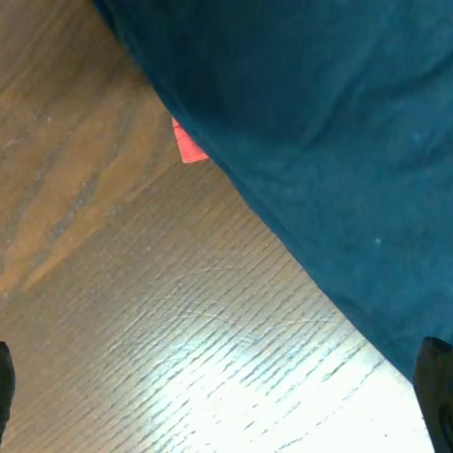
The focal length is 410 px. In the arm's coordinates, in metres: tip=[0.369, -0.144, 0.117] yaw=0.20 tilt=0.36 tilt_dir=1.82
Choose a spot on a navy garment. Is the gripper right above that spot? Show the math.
Navy garment: at (403, 120)
Spot straight below the gripper: (215, 273)
Gap right in the image ≈ 0.092 m
Gap up in the image ≈ 0.080 m
Image right, in the arm's axes = (cos(yaw), sin(yaw)) = (cos(0.20), sin(0.20)) = (0.980, 0.199)
Image up, in the arm's axes = (-sin(yaw), cos(yaw)) = (-0.199, 0.980)
Move = gap right × image right + gap up × image up = 0.092 × (0.980, 0.199) + 0.080 × (-0.199, 0.980) = (0.074, 0.097) m
New position = tip + move = (0.369, -0.144) + (0.074, 0.097) = (0.443, -0.047) m
Length of the move = √(0.074² + 0.097²) = 0.122 m
Lined up (within 0.02 m)? 0.122 ≥ 0.02, so no
